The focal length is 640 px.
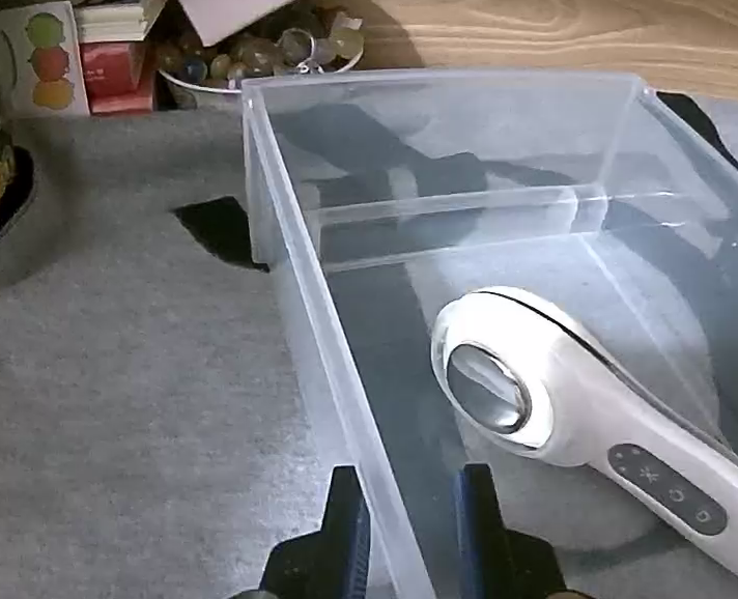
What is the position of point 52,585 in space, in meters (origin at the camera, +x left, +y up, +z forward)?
(0.091, -0.078, 0.151)

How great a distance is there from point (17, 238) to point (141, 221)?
5.7 cm

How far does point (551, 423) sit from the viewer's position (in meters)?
0.17

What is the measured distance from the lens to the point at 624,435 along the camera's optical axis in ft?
0.54

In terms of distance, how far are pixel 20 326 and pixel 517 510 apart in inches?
7.20

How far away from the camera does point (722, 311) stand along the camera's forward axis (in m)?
0.21

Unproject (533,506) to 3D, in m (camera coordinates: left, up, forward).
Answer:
(-0.049, -0.062, 0.180)

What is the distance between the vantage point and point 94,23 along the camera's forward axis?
0.23 meters

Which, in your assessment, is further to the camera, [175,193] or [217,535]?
[175,193]

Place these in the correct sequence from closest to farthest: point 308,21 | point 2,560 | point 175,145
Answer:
point 2,560 → point 175,145 → point 308,21

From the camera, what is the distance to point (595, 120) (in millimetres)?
246

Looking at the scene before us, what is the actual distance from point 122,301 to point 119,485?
0.08 metres

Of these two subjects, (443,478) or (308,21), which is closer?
(443,478)

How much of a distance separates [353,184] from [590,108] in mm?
102

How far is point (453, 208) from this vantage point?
0.26m

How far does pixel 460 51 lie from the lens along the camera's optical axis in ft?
1.29

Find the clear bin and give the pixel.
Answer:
[292,237]

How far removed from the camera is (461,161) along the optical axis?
242 millimetres
